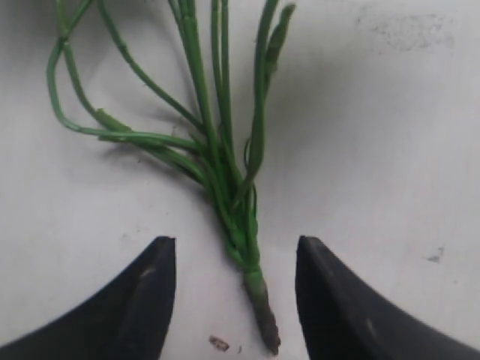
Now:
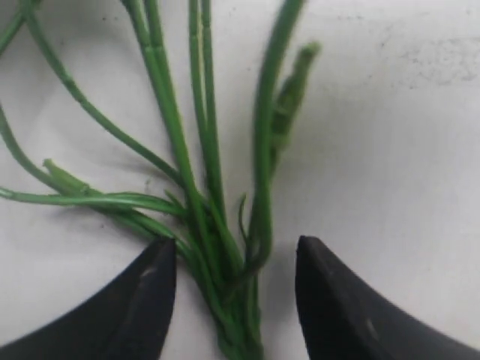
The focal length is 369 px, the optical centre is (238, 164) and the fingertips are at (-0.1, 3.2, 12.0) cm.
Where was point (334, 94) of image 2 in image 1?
[320, 57]
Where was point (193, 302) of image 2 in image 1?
[207, 222]
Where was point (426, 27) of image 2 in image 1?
[392, 7]
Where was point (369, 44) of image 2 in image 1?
[348, 20]
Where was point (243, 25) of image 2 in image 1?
[251, 4]
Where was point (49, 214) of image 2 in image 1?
[99, 152]
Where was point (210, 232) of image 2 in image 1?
[222, 163]
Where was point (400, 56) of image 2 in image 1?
[371, 29]
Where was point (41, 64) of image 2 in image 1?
[102, 33]
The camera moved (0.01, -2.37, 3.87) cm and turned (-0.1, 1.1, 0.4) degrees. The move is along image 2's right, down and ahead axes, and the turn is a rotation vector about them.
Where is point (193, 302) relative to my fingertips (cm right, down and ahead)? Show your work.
Match in image 1: (207, 222)
Lens distortion: small
Corrected for the turn = (207, 222) rotated by (0.1, -1.1, -0.4) degrees = (200, 222)
Parallax in y = 222 - 302 = -80 px
Pixels from centre = 222 - 164 = 58 px
Depth = (focal length × move down - pixels from centre × move ahead) / parallax = (369 × (-2.37) - 58 × 3.87) / (-80) = (-874.53 - 224.46) / (-80) = -1098.99 / (-80) = 13.7 cm
Right of the camera = (x - centre x) × depth / focal length = (193 - 238) × 13.7 / 369 = -1.7 cm
Down from the camera = (y - centre y) × depth / focal length = (302 - 164) × 13.7 / 369 = 5.1 cm
Offset = (right, down, depth) - fingertips = (-1.7, 5.1, 13.7) - (-0.1, 3.2, 12.0) = (-1.6, 1.9, 1.7) cm
Would closing now pinch that exact spot? no
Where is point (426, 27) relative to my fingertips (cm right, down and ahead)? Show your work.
Match in image 1: (392, 7)
Lens distortion: small
Corrected for the turn = (392, 7) rotated by (0.1, -1.1, -0.4) degrees = (383, 6)
Parallax in x = 383 - 426 = -43 px
Pixels from centre = 383 - 238 = 145 px
Depth = (focal length × move right - pixels from centre × move ahead) / parallax = (369 × 0.01 - 145 × 3.87) / (-43) = (3.69 - 561.15) / (-43) = -557.46 / (-43) = 13.0 cm
Right of the camera = (x - centre x) × depth / focal length = (426 - 238) × 13.0 / 369 = 6.6 cm
Down from the camera = (y - centre y) × depth / focal length = (27 - 164) × 13.0 / 369 = -4.8 cm
Offset = (right, down, depth) - fingertips = (6.6, -4.8, 13.0) - (-0.1, 3.2, 12.0) = (6.7, -8.0, 1.0) cm
Would closing now pinch that exact spot? no
